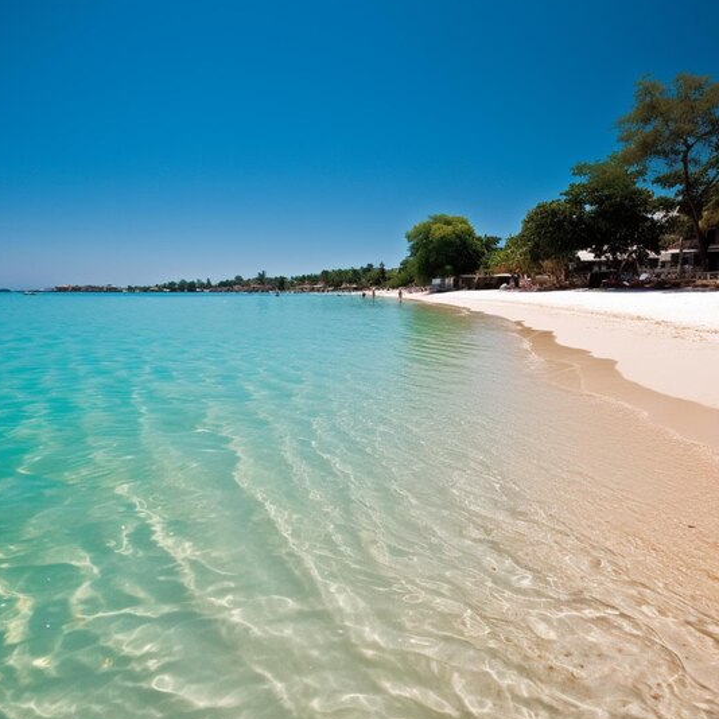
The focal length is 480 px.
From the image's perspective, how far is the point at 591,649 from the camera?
2733 millimetres

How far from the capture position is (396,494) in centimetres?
487

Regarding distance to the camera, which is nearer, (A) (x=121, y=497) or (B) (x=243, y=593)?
(B) (x=243, y=593)

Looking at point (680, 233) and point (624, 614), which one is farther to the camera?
point (680, 233)

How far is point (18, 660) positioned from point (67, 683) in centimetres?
43

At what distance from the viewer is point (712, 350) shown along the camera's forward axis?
13.1m

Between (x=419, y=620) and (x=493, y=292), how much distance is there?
208ft

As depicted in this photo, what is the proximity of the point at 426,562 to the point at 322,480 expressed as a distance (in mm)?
1911

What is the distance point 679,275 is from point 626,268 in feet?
45.4

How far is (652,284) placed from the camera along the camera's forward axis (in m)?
41.8

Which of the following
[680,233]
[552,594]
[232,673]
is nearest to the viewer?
[232,673]

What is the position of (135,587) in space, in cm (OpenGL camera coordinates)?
(-166, -169, -340)

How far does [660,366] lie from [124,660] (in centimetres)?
1252

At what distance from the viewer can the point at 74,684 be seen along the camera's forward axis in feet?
8.33

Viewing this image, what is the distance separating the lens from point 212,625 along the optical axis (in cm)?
300

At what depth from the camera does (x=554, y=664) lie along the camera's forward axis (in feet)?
8.66

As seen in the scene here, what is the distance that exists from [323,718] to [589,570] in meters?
2.21

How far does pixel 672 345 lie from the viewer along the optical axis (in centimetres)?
1485

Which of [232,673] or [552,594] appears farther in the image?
[552,594]

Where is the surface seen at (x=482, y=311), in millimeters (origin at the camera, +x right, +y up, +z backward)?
(10394, 3950, -41262)

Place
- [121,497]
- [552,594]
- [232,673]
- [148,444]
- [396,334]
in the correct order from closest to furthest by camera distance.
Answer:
[232,673] → [552,594] → [121,497] → [148,444] → [396,334]

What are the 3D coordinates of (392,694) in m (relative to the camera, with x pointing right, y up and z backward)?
(0.17, -1.79, -2.47)

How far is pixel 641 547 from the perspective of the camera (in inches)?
149
